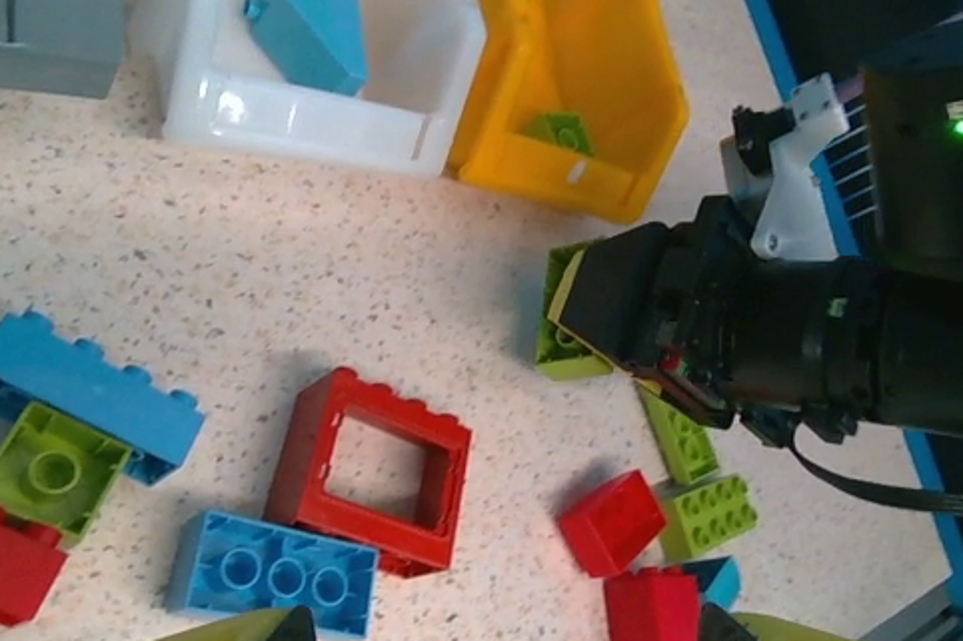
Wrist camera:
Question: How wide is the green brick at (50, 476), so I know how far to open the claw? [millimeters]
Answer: It measures about 31 mm.

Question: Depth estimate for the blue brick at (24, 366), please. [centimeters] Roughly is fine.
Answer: Its depth is about 22 cm.

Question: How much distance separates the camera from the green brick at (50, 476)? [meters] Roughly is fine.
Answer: About 0.23 m.

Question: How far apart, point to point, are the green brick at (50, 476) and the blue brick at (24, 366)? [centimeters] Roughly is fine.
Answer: Estimated: 3 cm.

